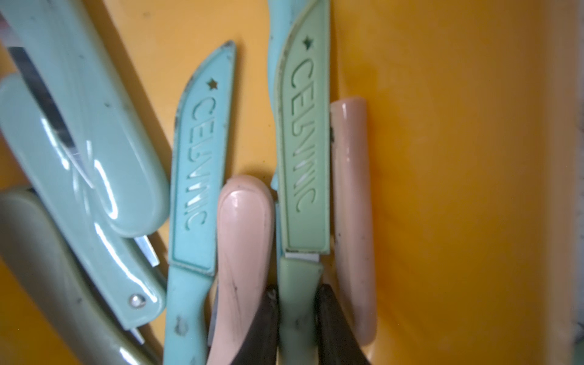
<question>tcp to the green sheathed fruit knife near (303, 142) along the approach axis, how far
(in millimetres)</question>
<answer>~9 millimetres</answer>
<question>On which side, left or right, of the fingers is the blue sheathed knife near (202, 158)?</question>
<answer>left</answer>
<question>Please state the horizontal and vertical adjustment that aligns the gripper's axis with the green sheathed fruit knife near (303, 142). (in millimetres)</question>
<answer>right by 3 millimetres / up by 67 millimetres</answer>
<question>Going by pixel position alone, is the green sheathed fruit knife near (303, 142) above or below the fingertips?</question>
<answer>above</answer>
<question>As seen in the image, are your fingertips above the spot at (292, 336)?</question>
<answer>yes</answer>
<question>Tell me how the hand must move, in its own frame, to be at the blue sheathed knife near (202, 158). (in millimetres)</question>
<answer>left by 35 millimetres / up by 61 millimetres / forward by 10 millimetres</answer>
